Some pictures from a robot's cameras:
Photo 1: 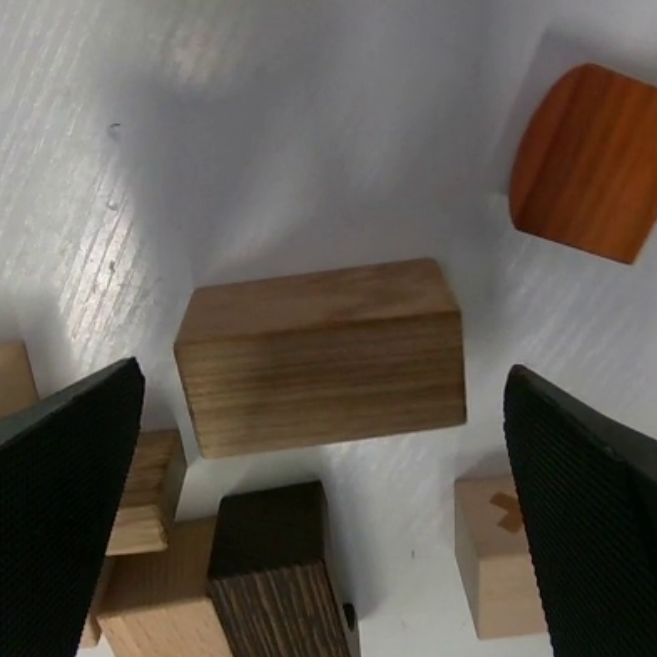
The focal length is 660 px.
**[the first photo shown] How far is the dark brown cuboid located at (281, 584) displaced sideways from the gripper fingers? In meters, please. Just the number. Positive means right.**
-0.009

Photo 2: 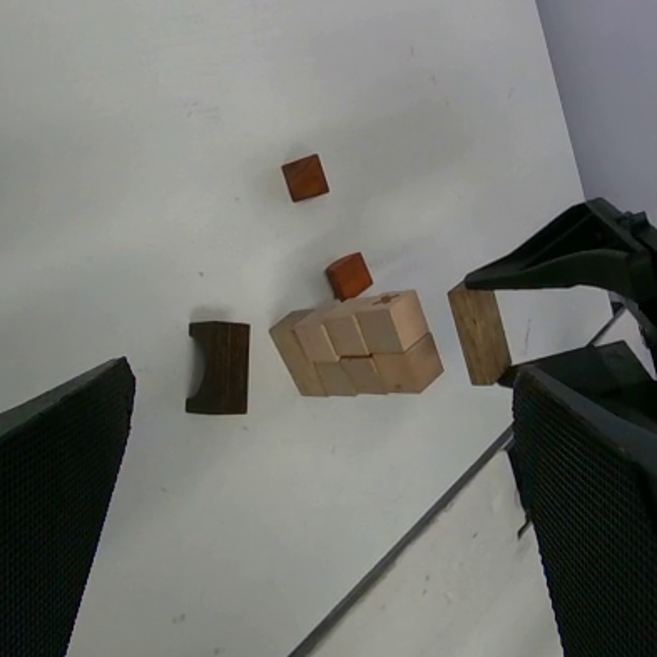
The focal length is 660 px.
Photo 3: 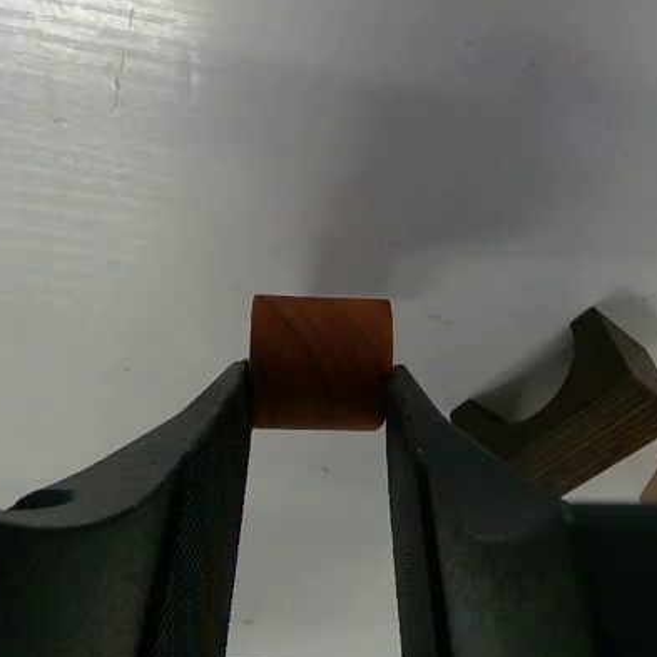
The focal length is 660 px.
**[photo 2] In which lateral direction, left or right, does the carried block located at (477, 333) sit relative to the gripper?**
right

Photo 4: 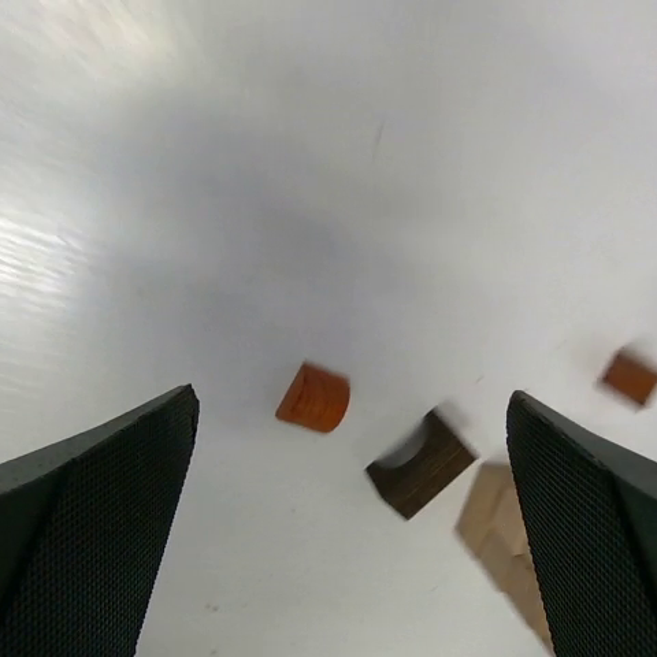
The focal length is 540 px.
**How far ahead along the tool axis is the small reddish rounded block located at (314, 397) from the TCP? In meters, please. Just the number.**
0.077

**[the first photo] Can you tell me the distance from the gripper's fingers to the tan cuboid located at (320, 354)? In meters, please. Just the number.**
0.016

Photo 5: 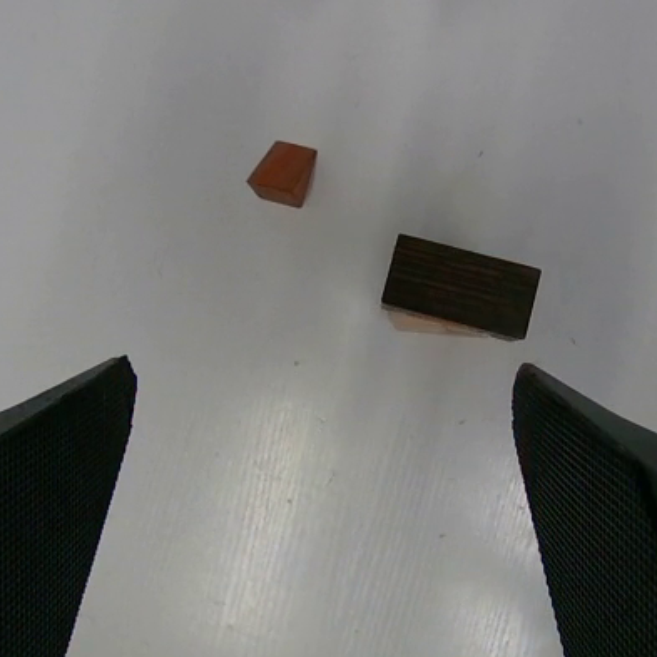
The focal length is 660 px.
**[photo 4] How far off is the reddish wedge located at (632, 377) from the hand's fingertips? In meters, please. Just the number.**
0.286

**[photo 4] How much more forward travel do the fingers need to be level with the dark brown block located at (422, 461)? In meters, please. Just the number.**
0.062

